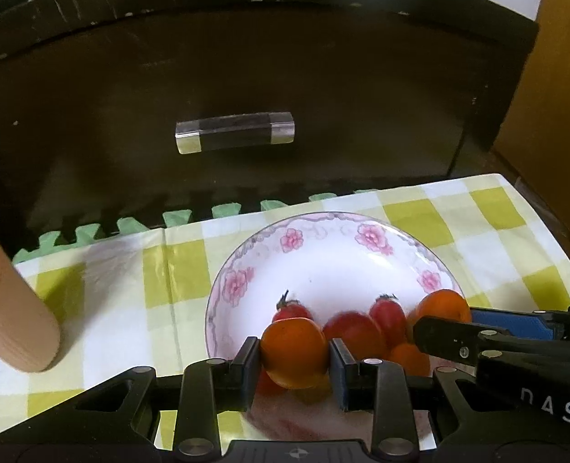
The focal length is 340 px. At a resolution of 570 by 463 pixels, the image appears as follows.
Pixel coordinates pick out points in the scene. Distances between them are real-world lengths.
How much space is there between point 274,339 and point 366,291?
0.434ft

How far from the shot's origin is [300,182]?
311mm

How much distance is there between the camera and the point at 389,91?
0.840 feet

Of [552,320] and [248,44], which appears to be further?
[248,44]

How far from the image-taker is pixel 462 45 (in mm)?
227

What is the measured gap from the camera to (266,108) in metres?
0.251

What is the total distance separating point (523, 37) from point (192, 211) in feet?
1.161

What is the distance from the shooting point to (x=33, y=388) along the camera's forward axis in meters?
0.183

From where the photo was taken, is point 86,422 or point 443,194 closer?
point 86,422

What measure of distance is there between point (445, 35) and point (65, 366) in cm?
39.0

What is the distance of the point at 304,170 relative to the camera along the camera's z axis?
30.3cm

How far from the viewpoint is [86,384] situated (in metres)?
0.194

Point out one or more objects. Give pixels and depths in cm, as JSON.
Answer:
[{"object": "white plate", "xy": [331, 261], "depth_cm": 26.2}, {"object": "dark wooden cabinet", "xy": [254, 75], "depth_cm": 22.9}, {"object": "bigger red tomato", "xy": [354, 332], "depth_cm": 19.0}]

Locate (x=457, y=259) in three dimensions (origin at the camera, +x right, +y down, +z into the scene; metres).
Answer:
(0.155, 0.022, 0.279)

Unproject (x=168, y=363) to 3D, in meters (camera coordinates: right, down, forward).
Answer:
(-0.081, 0.089, 0.212)

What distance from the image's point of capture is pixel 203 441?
59mm

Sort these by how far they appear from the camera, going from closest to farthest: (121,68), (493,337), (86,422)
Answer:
1. (86,422)
2. (493,337)
3. (121,68)

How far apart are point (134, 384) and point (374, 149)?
27.7 centimetres
